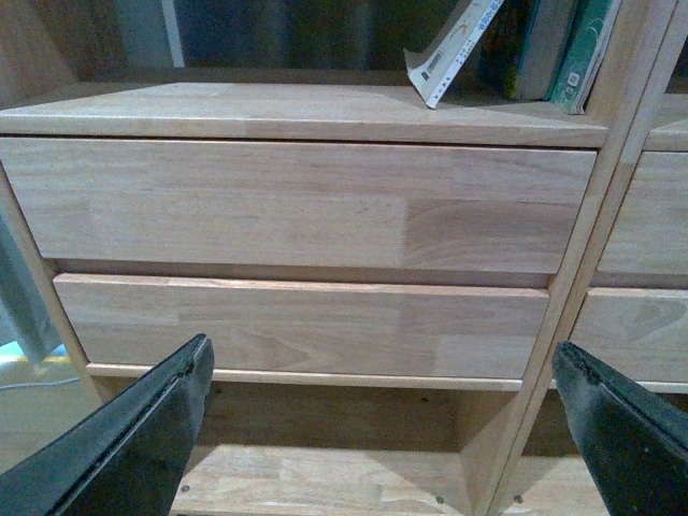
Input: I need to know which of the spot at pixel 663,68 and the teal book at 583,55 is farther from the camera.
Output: teal book at 583,55
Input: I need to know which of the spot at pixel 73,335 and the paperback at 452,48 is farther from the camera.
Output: spot at pixel 73,335
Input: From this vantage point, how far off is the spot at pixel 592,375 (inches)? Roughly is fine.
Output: 3
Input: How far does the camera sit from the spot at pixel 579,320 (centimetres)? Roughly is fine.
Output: 48
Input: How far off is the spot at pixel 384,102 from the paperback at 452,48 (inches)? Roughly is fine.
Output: 3
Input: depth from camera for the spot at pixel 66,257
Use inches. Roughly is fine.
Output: 18
